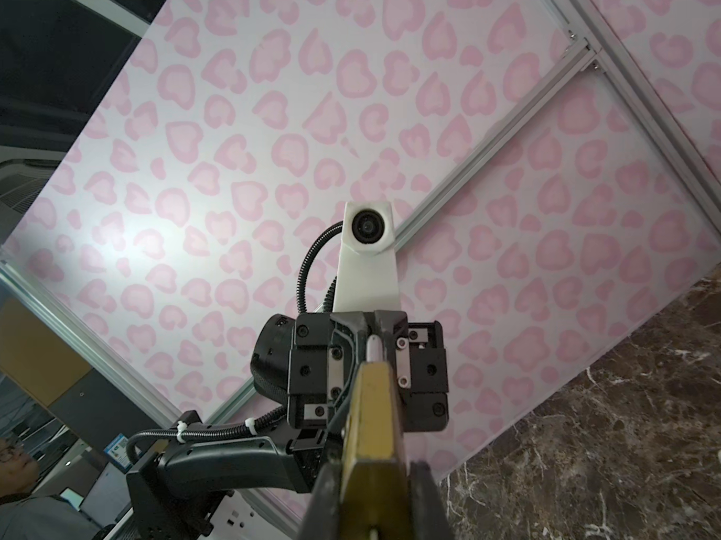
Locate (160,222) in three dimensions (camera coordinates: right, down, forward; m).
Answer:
(-0.392, -0.085, 0.710)

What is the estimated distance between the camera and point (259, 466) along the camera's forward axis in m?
0.343

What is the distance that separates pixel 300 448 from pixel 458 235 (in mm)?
466

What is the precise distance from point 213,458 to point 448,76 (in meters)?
0.624

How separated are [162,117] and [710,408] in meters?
0.935

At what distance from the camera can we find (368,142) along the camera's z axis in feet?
2.103

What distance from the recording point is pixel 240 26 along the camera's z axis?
0.625 m

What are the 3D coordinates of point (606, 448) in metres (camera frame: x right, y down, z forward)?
(0.347, 0.236, 0.476)

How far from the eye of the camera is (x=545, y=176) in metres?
0.620

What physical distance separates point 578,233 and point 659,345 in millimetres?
213

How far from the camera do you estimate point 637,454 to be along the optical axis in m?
0.438

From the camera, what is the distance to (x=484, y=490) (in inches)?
23.05

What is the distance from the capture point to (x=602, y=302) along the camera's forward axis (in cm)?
65.1

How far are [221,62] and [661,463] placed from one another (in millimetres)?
863

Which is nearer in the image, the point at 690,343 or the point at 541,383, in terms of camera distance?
the point at 690,343

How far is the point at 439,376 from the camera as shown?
0.219 meters

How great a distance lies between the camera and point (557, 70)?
0.554 meters

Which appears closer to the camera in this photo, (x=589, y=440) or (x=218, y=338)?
(x=589, y=440)

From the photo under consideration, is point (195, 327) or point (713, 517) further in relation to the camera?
point (195, 327)

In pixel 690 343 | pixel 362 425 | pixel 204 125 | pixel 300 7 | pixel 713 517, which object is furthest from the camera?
pixel 204 125

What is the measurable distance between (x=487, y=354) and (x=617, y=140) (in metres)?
0.422

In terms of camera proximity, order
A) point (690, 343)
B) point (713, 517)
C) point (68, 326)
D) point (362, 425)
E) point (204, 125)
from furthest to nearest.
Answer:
1. point (68, 326)
2. point (204, 125)
3. point (690, 343)
4. point (713, 517)
5. point (362, 425)

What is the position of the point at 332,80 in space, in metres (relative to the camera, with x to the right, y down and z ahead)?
(-0.047, -0.308, 0.627)
